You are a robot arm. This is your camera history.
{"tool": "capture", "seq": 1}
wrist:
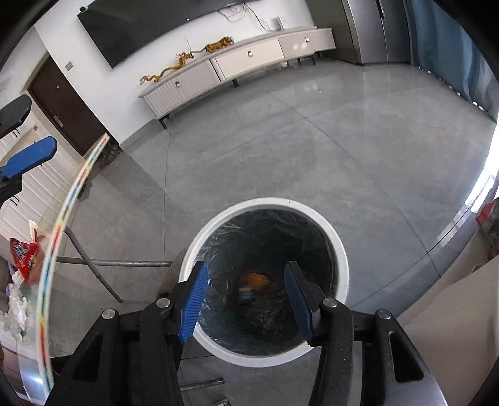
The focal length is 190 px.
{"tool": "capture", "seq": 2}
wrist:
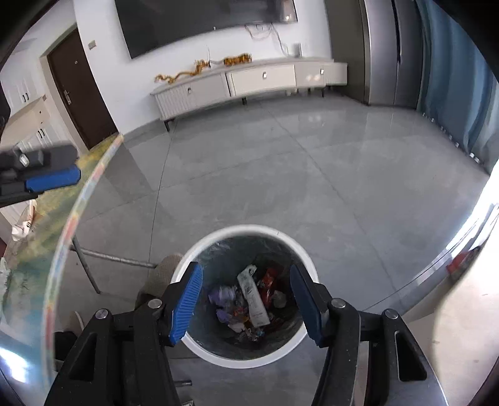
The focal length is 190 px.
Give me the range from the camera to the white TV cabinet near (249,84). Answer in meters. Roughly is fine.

About 1.35 metres.

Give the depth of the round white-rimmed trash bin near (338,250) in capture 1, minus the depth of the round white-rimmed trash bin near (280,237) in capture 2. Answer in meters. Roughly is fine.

-0.11 metres.

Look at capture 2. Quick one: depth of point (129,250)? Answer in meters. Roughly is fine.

About 0.74 metres.

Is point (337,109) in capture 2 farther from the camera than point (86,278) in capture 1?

Yes.

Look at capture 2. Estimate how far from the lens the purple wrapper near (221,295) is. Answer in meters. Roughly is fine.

About 0.43 metres.

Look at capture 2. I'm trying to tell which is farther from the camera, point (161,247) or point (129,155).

Point (129,155).

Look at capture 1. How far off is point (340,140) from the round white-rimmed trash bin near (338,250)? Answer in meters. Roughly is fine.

About 0.65 metres.

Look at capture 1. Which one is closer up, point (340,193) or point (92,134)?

Point (340,193).

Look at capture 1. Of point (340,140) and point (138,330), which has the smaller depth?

Point (138,330).

